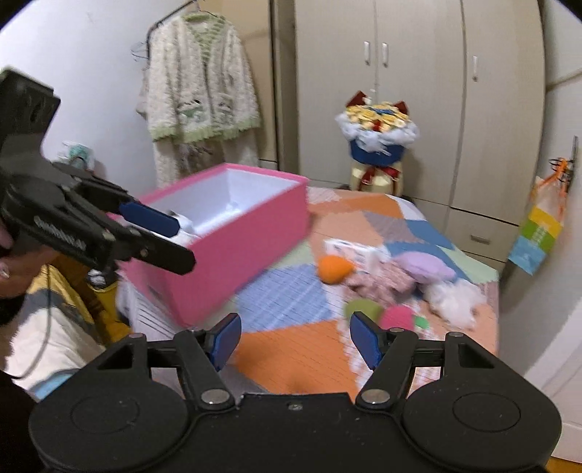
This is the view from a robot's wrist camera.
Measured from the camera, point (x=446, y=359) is 7 centimetres away.
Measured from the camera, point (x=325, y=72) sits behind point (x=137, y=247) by 81 centimetres.
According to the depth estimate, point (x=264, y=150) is 141 centimetres from the camera.
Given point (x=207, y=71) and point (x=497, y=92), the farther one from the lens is point (x=207, y=71).
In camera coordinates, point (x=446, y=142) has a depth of 87 centimetres.
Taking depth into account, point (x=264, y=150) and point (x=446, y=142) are 94 centimetres apart.
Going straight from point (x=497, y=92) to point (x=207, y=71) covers 123 centimetres.
